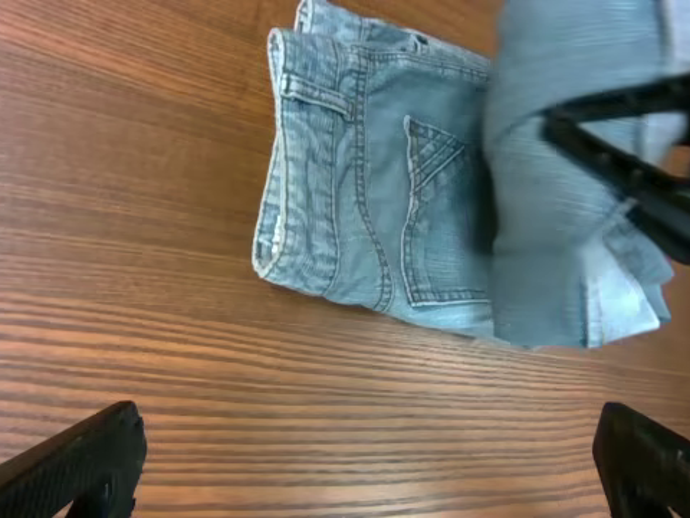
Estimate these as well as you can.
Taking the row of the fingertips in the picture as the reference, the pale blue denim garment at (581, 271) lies above it.
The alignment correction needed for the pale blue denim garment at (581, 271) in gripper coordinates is 9cm to the right and 2cm down.
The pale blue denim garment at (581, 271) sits 15cm from the gripper's fingertips.
